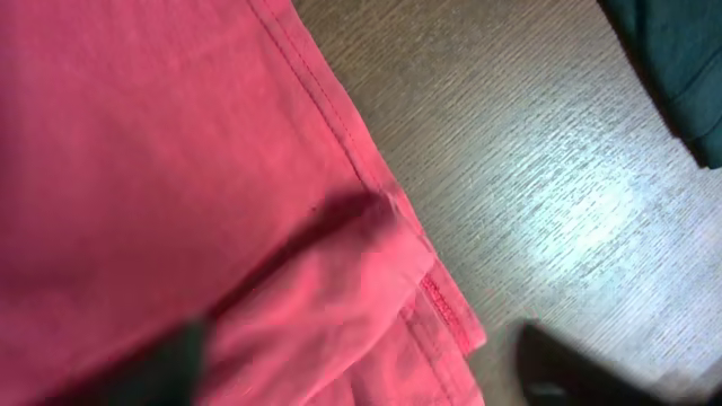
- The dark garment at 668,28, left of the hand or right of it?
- Right.
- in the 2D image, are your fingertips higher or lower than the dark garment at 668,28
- Lower.
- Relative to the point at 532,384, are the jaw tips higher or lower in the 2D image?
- Higher.
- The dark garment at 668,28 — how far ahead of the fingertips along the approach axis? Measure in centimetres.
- 12.3 centimetres.
